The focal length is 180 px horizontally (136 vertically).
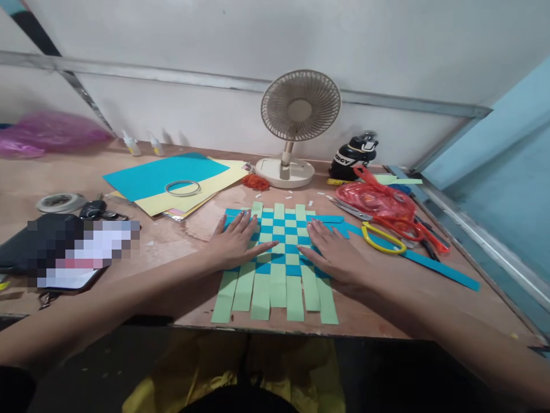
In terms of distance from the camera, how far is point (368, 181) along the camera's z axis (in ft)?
1.655

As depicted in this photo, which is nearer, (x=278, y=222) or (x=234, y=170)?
(x=278, y=222)

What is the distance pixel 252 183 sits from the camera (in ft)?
1.679

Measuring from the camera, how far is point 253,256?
32.3cm

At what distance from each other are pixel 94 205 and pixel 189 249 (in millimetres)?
274

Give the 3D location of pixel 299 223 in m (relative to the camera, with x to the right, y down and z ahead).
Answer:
(0.058, 0.052, 0.434)

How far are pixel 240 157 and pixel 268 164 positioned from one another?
0.158m

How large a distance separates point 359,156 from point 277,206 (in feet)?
1.000

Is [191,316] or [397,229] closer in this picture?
[191,316]

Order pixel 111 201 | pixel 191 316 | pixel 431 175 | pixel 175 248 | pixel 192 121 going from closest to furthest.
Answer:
1. pixel 191 316
2. pixel 175 248
3. pixel 111 201
4. pixel 192 121
5. pixel 431 175

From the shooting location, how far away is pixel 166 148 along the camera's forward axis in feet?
2.241

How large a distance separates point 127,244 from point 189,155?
452mm

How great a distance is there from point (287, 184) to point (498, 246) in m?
0.578

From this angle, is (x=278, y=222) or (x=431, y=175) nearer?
(x=278, y=222)

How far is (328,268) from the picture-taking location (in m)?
0.302

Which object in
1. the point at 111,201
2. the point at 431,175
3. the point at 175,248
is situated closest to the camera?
the point at 175,248

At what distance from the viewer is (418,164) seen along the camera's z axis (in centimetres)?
70.6

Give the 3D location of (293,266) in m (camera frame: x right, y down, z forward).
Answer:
(0.035, 0.152, 0.346)

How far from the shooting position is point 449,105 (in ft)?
1.561

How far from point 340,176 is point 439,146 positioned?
369 mm

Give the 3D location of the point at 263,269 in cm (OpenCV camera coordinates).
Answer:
(-2.1, 15.3, 33.5)

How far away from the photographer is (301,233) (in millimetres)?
409

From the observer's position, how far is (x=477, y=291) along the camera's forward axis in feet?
1.163
